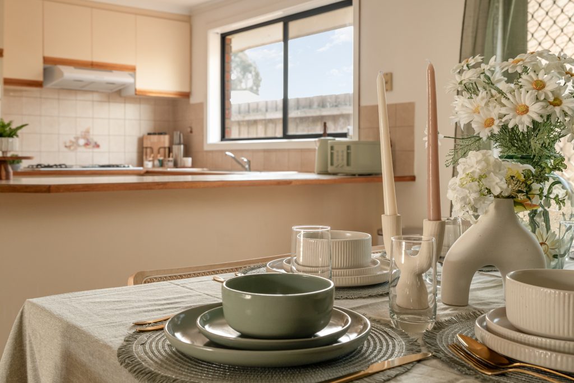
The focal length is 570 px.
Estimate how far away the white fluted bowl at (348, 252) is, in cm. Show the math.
Edges: (330, 249), (371, 249)
Real size ≈ 7.4 cm
Apparent size = 371 − 330 = 41 px
Distance = focal length × real size / apparent size = 570 × 7.4 / 41 = 102.9 cm
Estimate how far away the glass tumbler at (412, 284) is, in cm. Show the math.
Edges: (414, 236), (411, 333)
Real size ≈ 13.0 cm
Apparent size = √((414 − 411)² + (333 − 236)²) = 97 px
Distance = focal length × real size / apparent size = 570 × 13.0 / 97 = 76.4 cm
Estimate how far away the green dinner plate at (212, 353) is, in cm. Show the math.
Edges: (163, 331), (368, 337)
Real size ≈ 21.9 cm
Apparent size = √((368 − 163)² + (337 − 331)²) = 205 px
Distance = focal length × real size / apparent size = 570 × 21.9 / 205 = 60.9 cm
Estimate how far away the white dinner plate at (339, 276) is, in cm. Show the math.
Edges: (266, 271), (389, 272)
Real size ≈ 22.5 cm
Apparent size = √((389 − 266)² + (272 − 271)²) = 123 px
Distance = focal length × real size / apparent size = 570 × 22.5 / 123 = 104.3 cm
